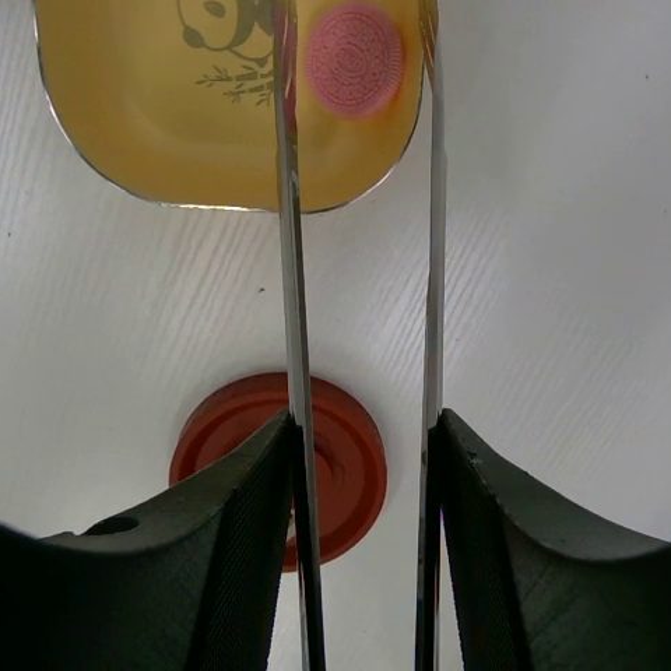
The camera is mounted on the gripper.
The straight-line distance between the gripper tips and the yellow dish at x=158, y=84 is seven inches.
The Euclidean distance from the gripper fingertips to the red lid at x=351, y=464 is six inches.
